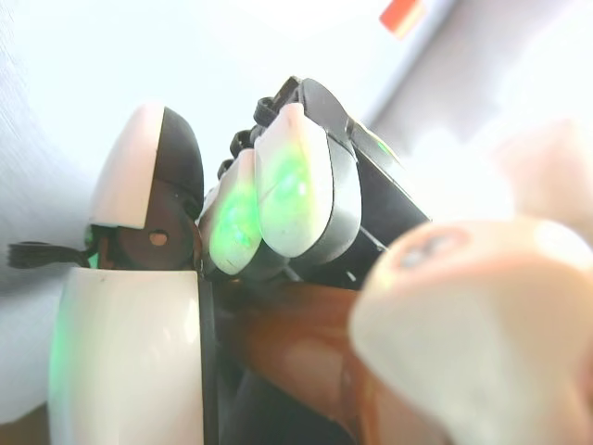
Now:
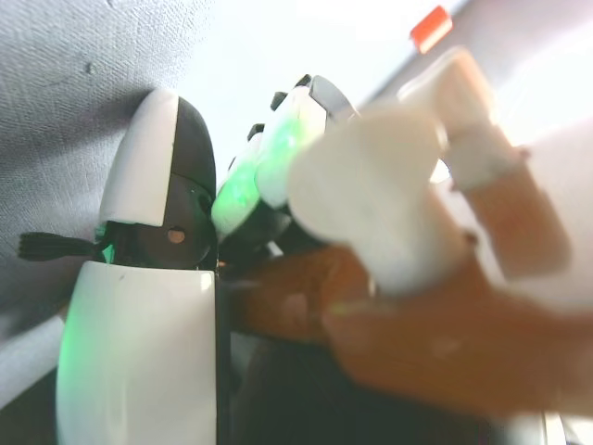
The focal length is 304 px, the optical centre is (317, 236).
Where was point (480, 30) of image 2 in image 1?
[479, 14]
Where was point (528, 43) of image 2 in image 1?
[535, 16]
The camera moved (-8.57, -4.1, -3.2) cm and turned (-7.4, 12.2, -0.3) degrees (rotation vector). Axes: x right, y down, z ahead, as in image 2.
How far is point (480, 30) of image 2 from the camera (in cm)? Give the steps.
In image 1: (479, 14)
Lens distortion: small
Corrected for the turn = (479, 14) rotated by (7.4, -12.2, 0.3) degrees = (417, -28)
Disparity in x = 417 - 480 = -63 px
Pixels from centre = 417 - 317 = 100 px
Depth = (focal length * move right - pixels from centre * move ahead) / disparity = (304 * (-8.57) - 100 * (-3.2)) / (-63) = (-2605.28 - (-320)) / (-63) = -2285.28 / (-63) = 36.3 cm
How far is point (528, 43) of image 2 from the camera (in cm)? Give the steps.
In image 1: (535, 16)
Lens distortion: small
Corrected for the turn = (535, 16) rotated by (7.4, -12.2, 0.3) degrees = (466, -16)
Disparity in x = 466 - 528 = -62 px
Pixels from centre = 466 - 317 = 149 px
Depth = (focal length * move right - pixels from centre * move ahead) / disparity = (304 * (-8.57) - 149 * (-3.2)) / (-62) = (-2605.28 - (-476.8)) / (-62) = -2128.48 / (-62) = 34.3 cm
